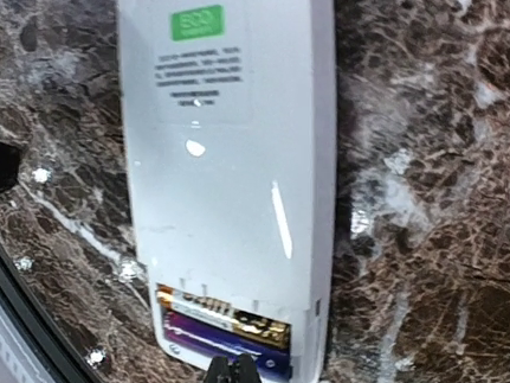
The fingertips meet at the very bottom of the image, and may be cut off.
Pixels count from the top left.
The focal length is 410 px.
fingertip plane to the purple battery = 0.7 inches.
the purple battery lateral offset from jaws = 0.3 inches to the left.
